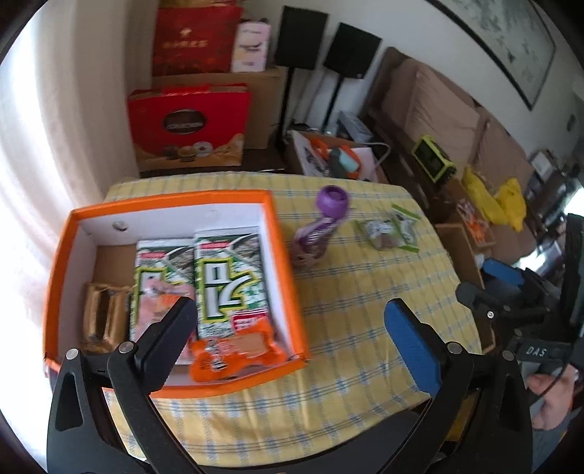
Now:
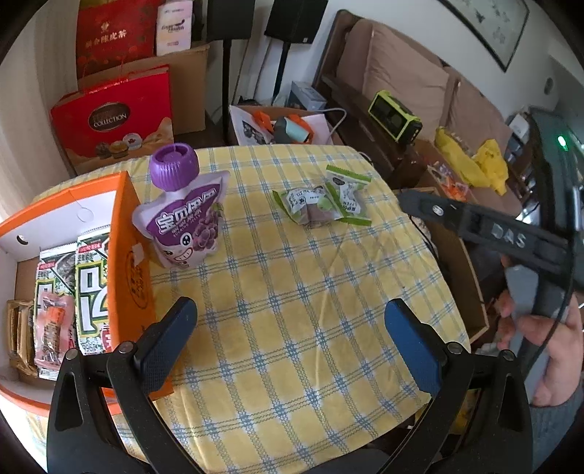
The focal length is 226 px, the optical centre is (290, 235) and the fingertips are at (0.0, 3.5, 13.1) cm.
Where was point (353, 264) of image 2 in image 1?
[408, 279]
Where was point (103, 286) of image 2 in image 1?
[233, 279]
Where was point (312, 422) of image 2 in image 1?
[383, 387]
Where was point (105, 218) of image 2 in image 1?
[231, 223]
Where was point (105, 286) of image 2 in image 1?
[235, 280]
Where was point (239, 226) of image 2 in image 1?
[334, 244]
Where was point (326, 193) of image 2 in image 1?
[394, 226]
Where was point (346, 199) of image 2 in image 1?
[405, 231]
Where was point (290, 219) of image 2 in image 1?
[369, 242]
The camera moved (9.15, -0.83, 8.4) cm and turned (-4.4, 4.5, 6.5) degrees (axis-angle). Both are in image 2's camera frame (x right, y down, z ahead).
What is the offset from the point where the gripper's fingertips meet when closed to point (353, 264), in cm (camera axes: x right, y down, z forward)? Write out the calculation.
In image 1: (408, 279)
Lens distortion: too large to triangulate
Estimated depth ≈ 24.1 cm
Right of the camera ≈ 7.0 cm
Down from the camera ≈ 3.3 cm
Offset = (right, down, depth) - fingertips = (7.0, 3.3, 24.1) - (0.0, 3.5, 13.1) = (7.0, -0.2, 11.0) cm
If I closed now, would that point be between the fingertips? no
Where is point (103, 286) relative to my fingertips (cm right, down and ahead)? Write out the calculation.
In image 1: (233, 279)
Lens distortion: too large to triangulate
Estimated depth ≈ 14.5 cm
Right of the camera ≈ -16.6 cm
Down from the camera ≈ 4.6 cm
Offset = (right, down, depth) - fingertips = (-16.6, 4.6, 14.5) - (0.0, 3.5, 13.1) = (-16.6, 1.1, 1.4) cm
If I closed now, would that point be between the fingertips? no
